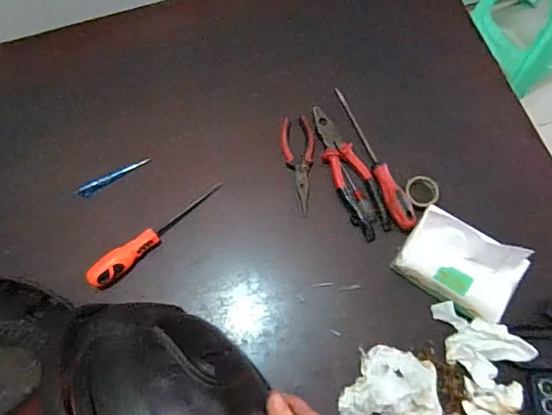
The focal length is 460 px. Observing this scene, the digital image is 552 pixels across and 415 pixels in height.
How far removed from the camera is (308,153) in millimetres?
684

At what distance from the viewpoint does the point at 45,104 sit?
2.343 ft

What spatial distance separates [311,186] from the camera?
67.0cm

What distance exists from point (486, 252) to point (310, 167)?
0.264 metres

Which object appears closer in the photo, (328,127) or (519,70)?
(328,127)

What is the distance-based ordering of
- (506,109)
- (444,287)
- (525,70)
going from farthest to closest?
(525,70)
(506,109)
(444,287)

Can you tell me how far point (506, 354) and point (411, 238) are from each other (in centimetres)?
17.5

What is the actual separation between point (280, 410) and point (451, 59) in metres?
0.618

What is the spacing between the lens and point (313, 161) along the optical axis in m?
0.678

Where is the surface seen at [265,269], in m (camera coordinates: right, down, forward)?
(-0.015, 0.086, 0.635)

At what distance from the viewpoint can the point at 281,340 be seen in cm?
60.7

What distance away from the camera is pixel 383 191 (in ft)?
2.121

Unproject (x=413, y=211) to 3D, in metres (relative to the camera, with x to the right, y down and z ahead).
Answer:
(0.189, 0.006, 0.632)

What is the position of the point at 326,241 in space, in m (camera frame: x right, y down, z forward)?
(0.071, 0.048, 0.646)

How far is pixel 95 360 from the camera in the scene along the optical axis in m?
0.363

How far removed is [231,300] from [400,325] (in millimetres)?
226

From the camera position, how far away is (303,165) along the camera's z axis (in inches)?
26.70

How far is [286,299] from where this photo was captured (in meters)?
0.624

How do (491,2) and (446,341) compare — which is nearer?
(446,341)

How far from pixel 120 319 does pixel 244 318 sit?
231 millimetres

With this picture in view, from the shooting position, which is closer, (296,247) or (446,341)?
(446,341)

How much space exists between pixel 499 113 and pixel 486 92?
0.041m

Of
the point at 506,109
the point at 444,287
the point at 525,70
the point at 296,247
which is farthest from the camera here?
the point at 525,70
